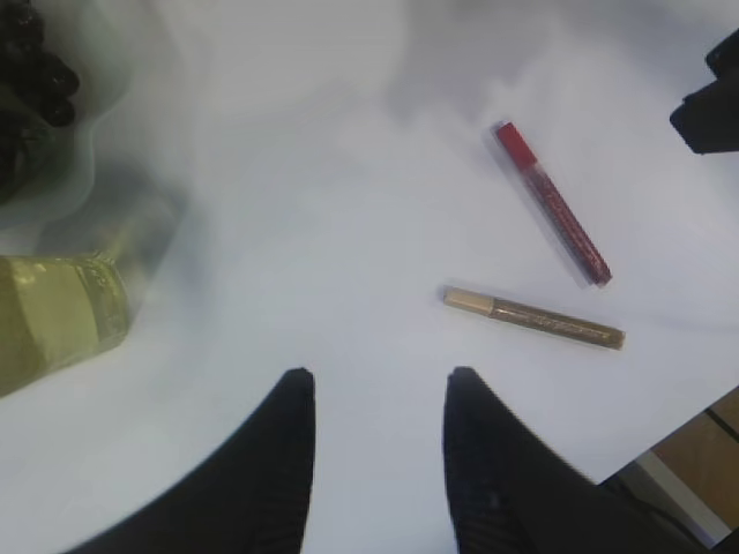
What is the depth value of the point at (206, 178)? Reply in plain English.
Answer:
The camera sees the point at (206, 178) at a depth of 37.1 cm.
Is the camera more than 19 cm away from the point at (150, 438)? True or false?
Answer:
true
Find the distance between the point at (419, 316) and the point at (228, 62). Reply in plain English.
Answer:
The actual distance between the point at (419, 316) and the point at (228, 62) is close to 21.0 cm.
What is the depth value of the point at (419, 316)? Reply in plain English.
Answer:
The distance from the camera to the point at (419, 316) comes out to 38.5 cm.
Next, the distance between the point at (419, 292) and the point at (206, 178). Reply in plain English.
Answer:
As the crow flies, the point at (419, 292) to the point at (206, 178) is 16.0 cm.
What's the camera's distance to the point at (94, 261)? Reply in plain English.
Answer:
The photo places the point at (94, 261) at a depth of 34.5 cm.
need distance the point at (181, 227) to the point at (150, 438)
Reply in plain English.
Answer:
Between the point at (181, 227) and the point at (150, 438), the distance is 13.5 cm.
